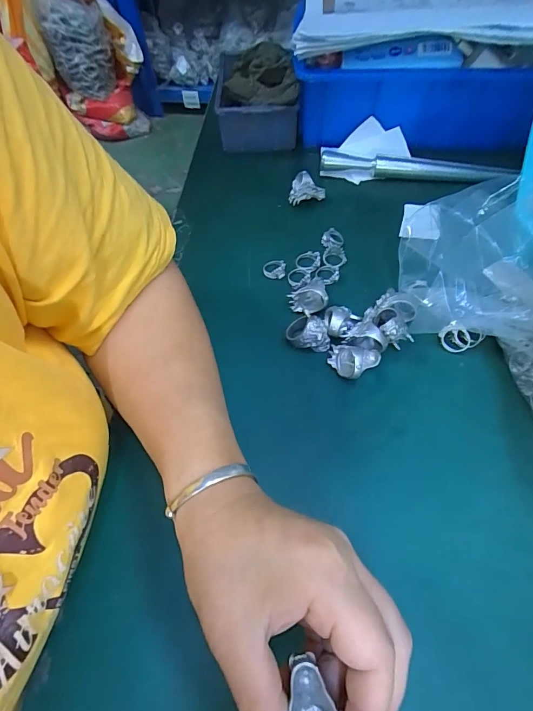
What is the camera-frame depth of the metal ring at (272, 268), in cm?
35.4
